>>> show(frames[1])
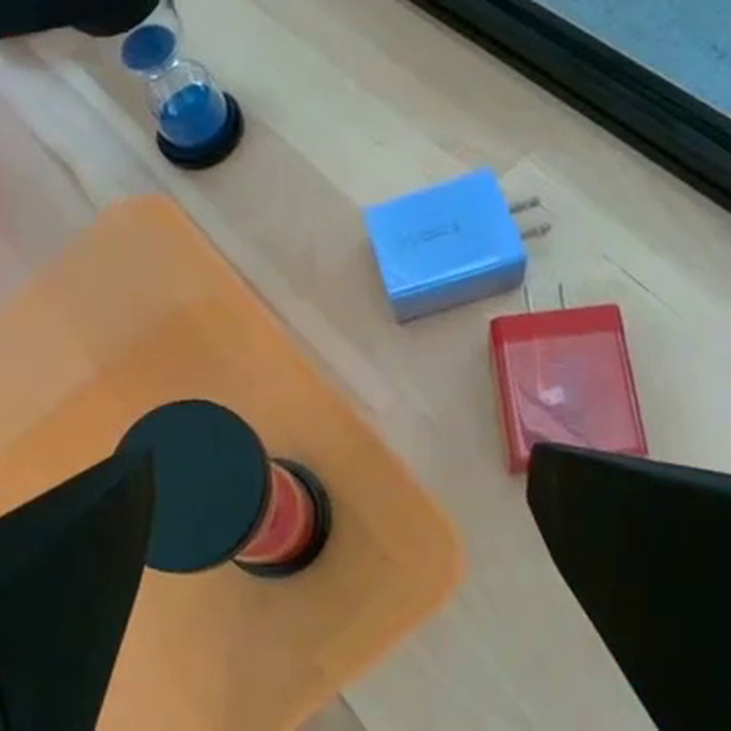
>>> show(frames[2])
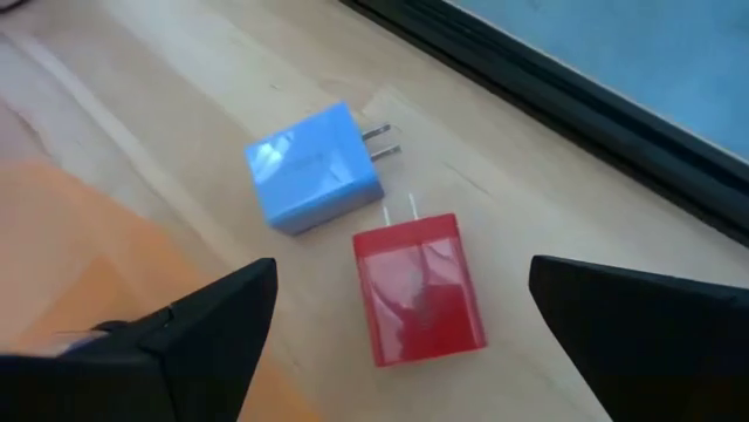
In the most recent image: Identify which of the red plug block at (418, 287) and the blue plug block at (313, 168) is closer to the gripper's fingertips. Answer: red plug block
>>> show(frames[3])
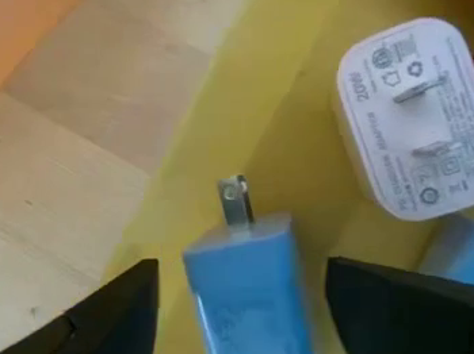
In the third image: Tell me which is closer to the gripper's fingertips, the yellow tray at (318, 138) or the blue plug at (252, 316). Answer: blue plug
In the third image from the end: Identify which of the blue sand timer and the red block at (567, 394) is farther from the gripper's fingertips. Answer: blue sand timer
